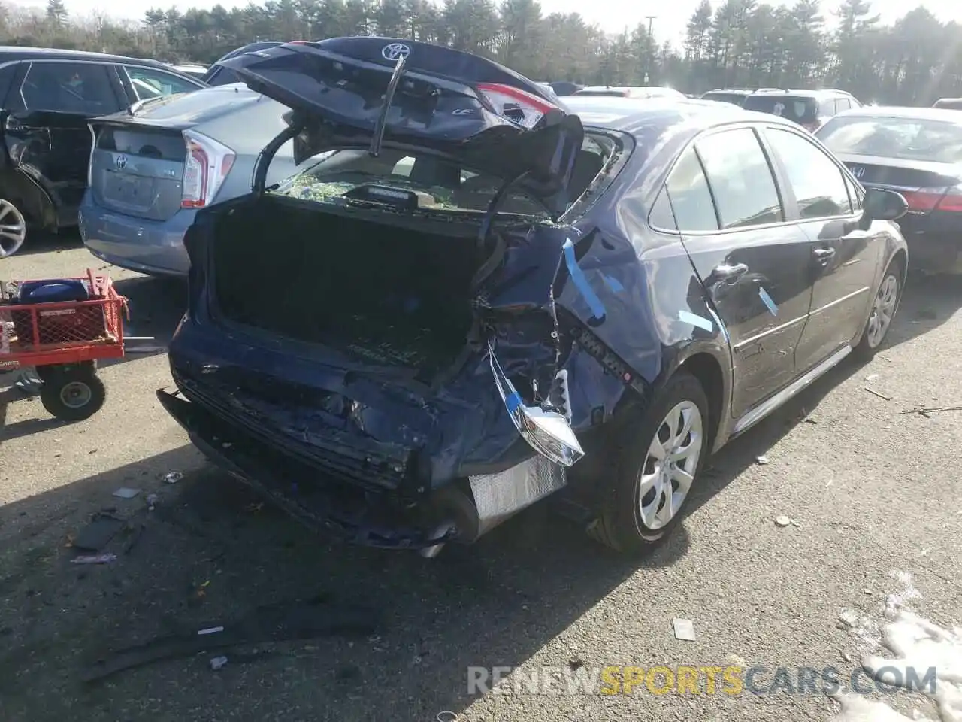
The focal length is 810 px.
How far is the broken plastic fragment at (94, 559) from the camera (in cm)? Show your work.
Edges: (71, 561), (116, 557)
True size ≈ 17.3 cm
Size in the image = √((116 - 71)² + (561 - 557)²) = 45 px
Depth = focal length · true size / size in the image = 810 · 17.3 / 45 = 311.4 cm
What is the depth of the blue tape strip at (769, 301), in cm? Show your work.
Edges: (758, 288), (777, 314)
True size ≈ 14.6 cm
Size in the image = √((777 - 758)² + (314 - 288)²) = 32 px
Depth = focal length · true size / size in the image = 810 · 14.6 / 32 = 369.6 cm
